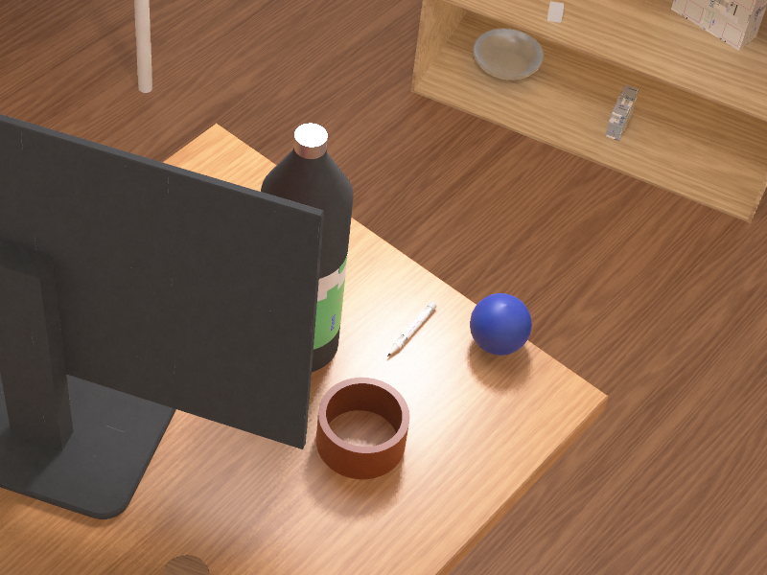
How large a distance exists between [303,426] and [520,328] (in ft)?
1.017

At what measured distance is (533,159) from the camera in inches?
124.84

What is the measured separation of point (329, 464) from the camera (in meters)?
1.601

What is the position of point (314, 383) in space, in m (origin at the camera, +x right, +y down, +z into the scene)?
(-0.071, 0.100, 1.667)

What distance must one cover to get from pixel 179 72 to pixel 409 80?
18.42 inches

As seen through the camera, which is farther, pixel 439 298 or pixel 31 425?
pixel 439 298

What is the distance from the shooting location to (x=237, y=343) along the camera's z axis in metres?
1.397

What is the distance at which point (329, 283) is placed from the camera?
1.571 meters

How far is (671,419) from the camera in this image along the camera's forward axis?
280.2 cm

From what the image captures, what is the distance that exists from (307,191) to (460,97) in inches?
71.47

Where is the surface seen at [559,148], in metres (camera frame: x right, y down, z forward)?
(0.350, -0.278, 3.194)

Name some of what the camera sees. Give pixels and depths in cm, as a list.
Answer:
- ball [500,324]: 166.2 cm

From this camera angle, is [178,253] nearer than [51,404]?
Yes

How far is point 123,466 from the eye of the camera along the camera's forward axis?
5.165 ft

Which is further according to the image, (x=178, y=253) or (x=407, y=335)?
(x=407, y=335)

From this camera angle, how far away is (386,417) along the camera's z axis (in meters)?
1.642

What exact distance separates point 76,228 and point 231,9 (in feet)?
6.888

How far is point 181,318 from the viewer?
139.5cm
